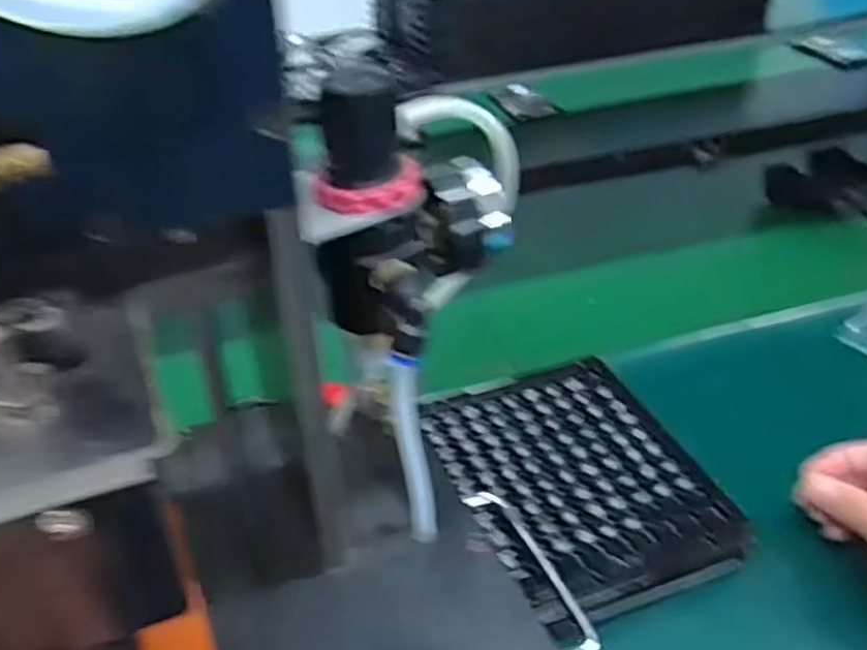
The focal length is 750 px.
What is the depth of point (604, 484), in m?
0.44
